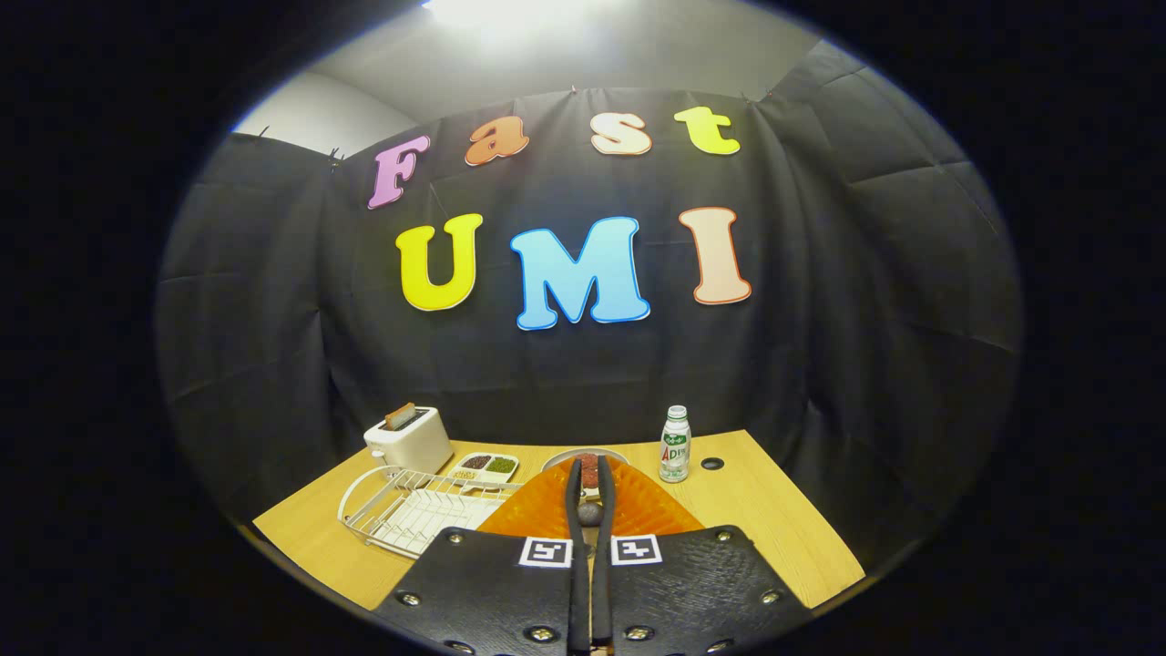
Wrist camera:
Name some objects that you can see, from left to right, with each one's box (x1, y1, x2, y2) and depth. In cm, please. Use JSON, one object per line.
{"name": "white wire dish rack", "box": [337, 465, 521, 559], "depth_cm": 41.4}
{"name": "white toaster", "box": [364, 406, 454, 474], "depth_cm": 58.4}
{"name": "yellow letter U", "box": [395, 214, 482, 311], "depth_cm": 77.1}
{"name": "white divided food tray", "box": [446, 452, 519, 487], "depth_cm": 58.8}
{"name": "orange letter A", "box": [465, 116, 529, 166], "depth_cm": 70.8}
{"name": "blue letter M", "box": [511, 217, 650, 331], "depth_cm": 72.6}
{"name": "white plastic bottle", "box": [659, 405, 691, 483], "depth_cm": 51.6}
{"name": "pink letter I", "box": [679, 207, 752, 304], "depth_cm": 70.9}

